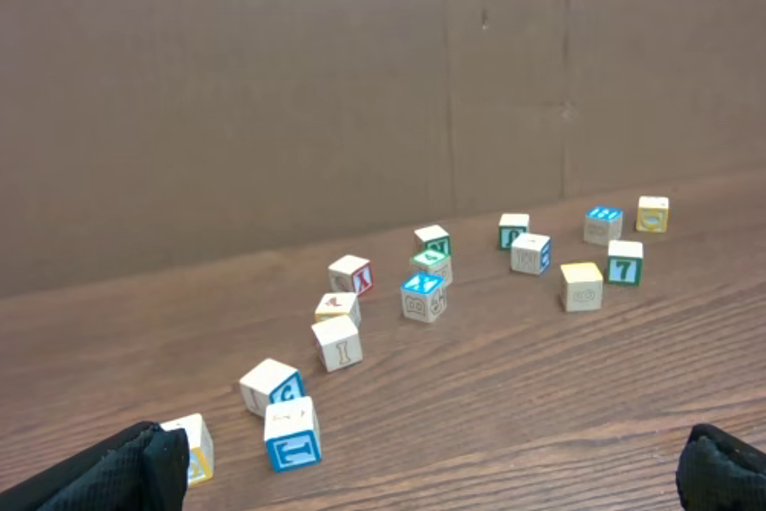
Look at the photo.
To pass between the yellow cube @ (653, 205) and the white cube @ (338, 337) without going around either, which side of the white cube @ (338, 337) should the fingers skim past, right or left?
right
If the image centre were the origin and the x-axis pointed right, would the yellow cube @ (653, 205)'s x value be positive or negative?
positive
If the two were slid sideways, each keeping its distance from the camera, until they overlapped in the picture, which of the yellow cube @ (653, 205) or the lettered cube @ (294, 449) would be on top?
the lettered cube
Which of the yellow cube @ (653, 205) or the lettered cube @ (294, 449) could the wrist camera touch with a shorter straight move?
the lettered cube
